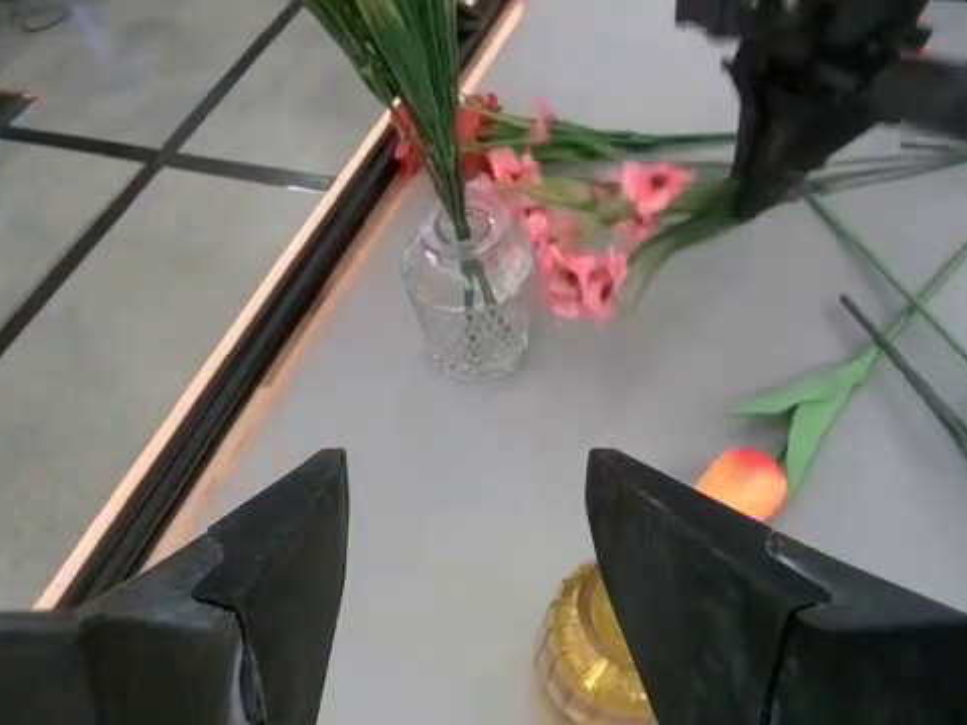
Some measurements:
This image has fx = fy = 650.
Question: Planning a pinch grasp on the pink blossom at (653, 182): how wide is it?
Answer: It measures about 3.4 cm.

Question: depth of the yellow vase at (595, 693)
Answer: Approximately 22.0 cm.

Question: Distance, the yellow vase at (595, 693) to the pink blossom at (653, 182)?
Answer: About 28.1 cm.

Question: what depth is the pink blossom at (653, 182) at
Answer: The camera is 37.7 cm from the pink blossom at (653, 182).

